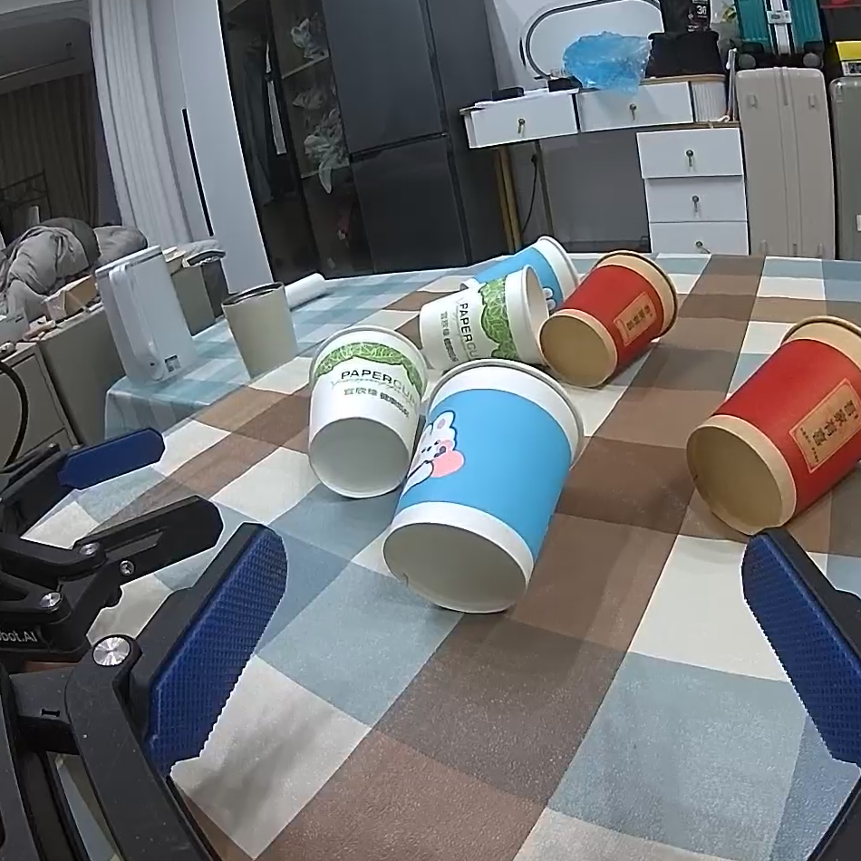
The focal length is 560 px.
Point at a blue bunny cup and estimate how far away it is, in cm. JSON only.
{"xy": [500, 441], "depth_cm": 22.0}
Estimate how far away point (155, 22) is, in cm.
286.4
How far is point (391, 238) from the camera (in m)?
2.58
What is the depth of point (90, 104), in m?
3.31
